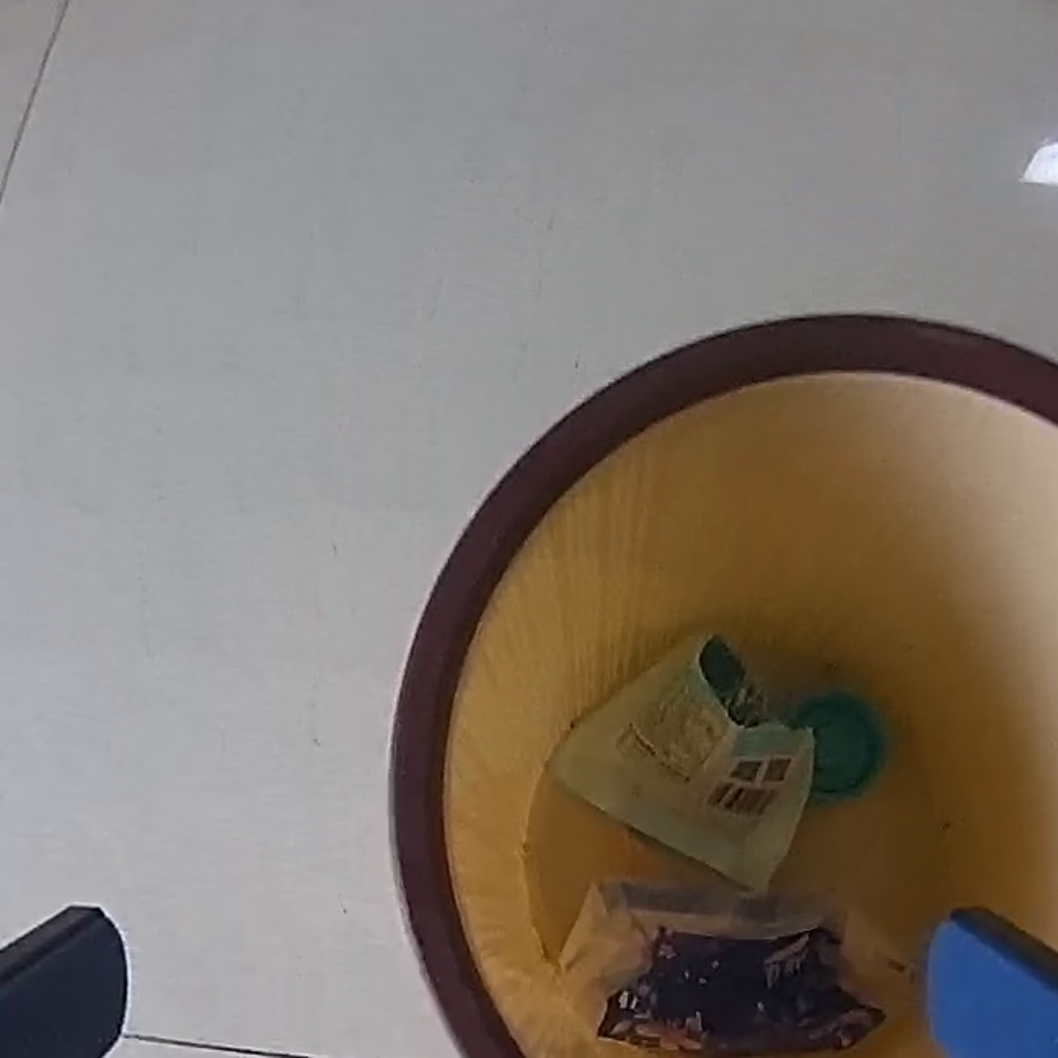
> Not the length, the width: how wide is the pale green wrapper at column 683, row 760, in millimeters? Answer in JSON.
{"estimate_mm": 95}
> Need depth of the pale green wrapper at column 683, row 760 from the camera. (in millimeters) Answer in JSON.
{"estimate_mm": 492}
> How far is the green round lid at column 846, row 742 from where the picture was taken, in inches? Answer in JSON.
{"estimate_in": 20.5}
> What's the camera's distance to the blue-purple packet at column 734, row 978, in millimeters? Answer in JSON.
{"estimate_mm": 468}
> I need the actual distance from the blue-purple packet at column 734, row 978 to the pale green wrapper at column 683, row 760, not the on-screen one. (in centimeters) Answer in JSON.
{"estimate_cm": 9.1}
